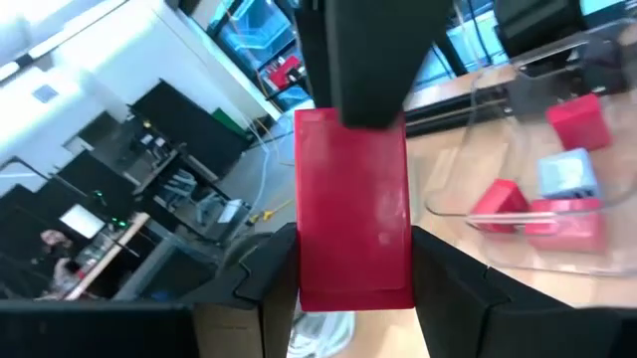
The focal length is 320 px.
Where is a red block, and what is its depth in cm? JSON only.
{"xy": [575, 117], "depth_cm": 35.1}
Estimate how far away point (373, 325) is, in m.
0.41
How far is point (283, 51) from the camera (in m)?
4.48
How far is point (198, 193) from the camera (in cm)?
429.8
